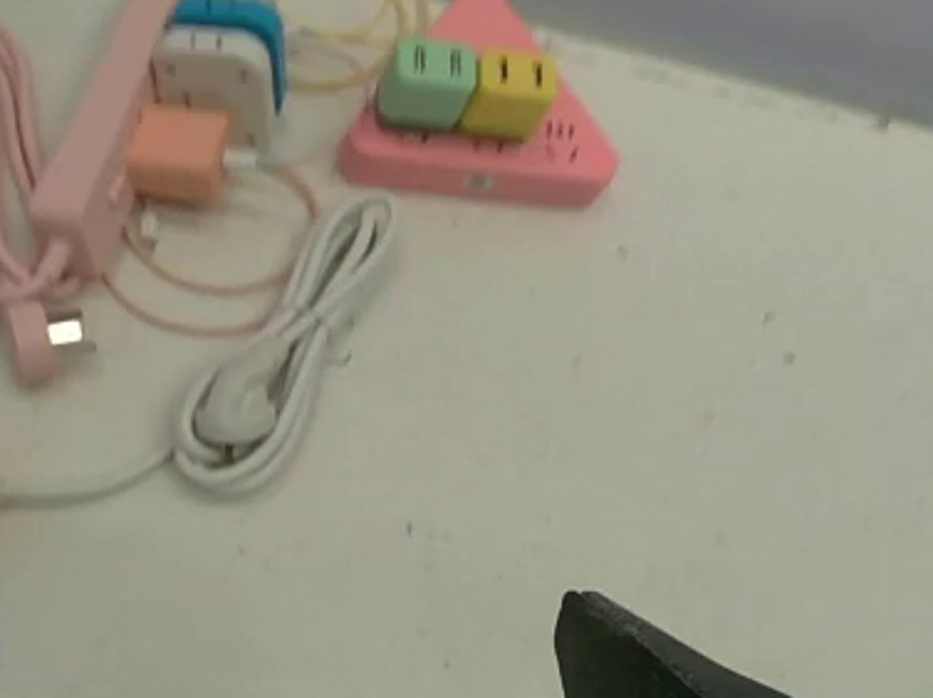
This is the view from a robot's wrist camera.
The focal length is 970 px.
Operator: If the camera image is displayed rotated a half-turn, which side, left or right, would the pink power strip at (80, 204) be on relative to the teal plug at (431, 75)?
Robot: Right
Operator: To slide the pink power strip horizontally in the image until it touches the teal plug at (431, 75), which way does the pink power strip move, right or left?
Robot: Right
Operator: If the picture were flipped upside down, would the white plug at (206, 68) be below the pink power strip?
Robot: Yes
Operator: If rows were numbered upward starting from the bottom edge, which of the teal plug at (431, 75) or the pink power strip would be in a lower-numbered row?
Robot: The pink power strip
